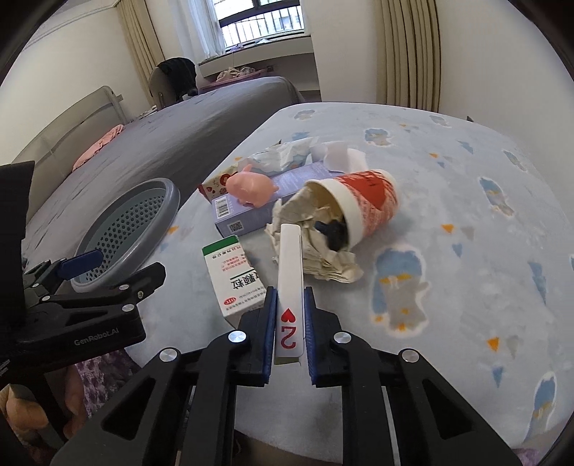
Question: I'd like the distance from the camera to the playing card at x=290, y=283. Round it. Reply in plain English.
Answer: Seen from the camera, the playing card at x=290, y=283 lies at a depth of 12 cm.

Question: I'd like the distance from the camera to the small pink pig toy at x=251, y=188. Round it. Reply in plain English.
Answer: Seen from the camera, the small pink pig toy at x=251, y=188 lies at a depth of 20 cm.

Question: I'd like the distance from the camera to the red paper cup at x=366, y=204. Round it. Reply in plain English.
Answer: Seen from the camera, the red paper cup at x=366, y=204 lies at a depth of 17 cm.

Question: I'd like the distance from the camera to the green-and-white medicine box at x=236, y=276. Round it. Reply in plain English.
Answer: Seen from the camera, the green-and-white medicine box at x=236, y=276 lies at a depth of 17 cm.

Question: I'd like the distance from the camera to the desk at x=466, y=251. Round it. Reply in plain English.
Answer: Seen from the camera, the desk at x=466, y=251 lies at a depth of 17 cm.

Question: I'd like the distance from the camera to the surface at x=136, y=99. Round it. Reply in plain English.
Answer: Seen from the camera, the surface at x=136, y=99 lies at a depth of 182 cm.

